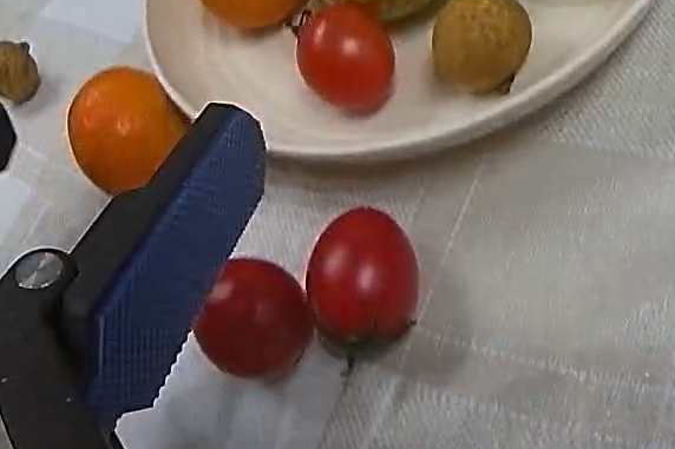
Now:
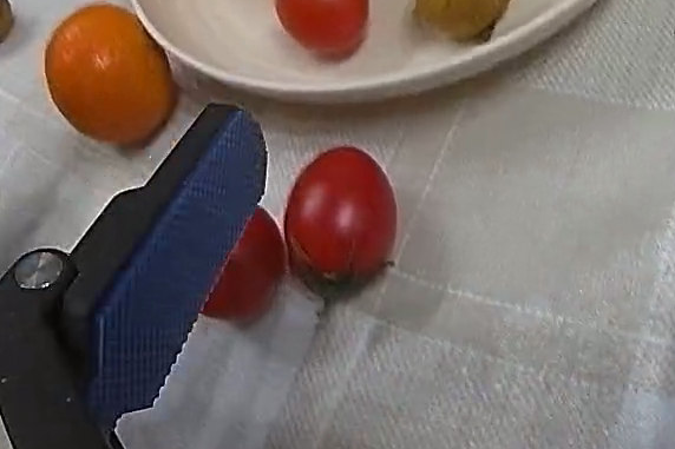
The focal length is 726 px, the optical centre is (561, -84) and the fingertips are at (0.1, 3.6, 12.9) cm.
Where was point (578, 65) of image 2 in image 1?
[600, 115]
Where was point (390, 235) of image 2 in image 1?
[412, 294]
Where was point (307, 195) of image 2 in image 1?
[328, 254]
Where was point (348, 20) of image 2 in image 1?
[372, 74]
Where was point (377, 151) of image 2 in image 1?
[397, 210]
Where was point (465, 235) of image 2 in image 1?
[488, 293]
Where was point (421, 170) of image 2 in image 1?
[443, 228]
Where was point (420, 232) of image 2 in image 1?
[442, 291]
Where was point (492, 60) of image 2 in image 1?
[512, 115]
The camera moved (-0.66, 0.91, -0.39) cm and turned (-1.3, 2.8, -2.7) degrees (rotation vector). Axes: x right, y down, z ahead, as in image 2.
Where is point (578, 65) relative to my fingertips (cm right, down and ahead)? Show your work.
In image 1: (600, 115)
Lens distortion: too large to triangulate
Depth by eye ≈ 20.1 cm
Right of the camera = (x − centre x) × depth ÷ focal length = (578 − 561) × 20.1 ÷ 726 = 0.5 cm
Down from the camera = (y − centre y) × depth ÷ focal length = (65 − (-84)) × 20.1 ÷ 726 = 4.1 cm
From the fingertips = (right, down, depth) − fingertips = (0.5, 4.1, 20.1) − (0.1, 3.6, 12.9) = (0.4, 0.5, 7.2) cm
If I closed now, would that point be between the fingertips? no
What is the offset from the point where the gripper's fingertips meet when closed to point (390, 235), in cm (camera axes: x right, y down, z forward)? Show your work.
In image 1: (412, 294)
Lens distortion: too large to triangulate
Depth by eye ≈ 15.5 cm
Right of the camera ≈ -4.0 cm
Down from the camera ≈ 7.5 cm
From the fingertips = (right, down, depth) − fingertips = (-4.0, 7.5, 15.5) − (0.1, 3.6, 12.9) = (-4.1, 3.9, 2.6) cm
If I closed now, would that point be between the fingertips? no
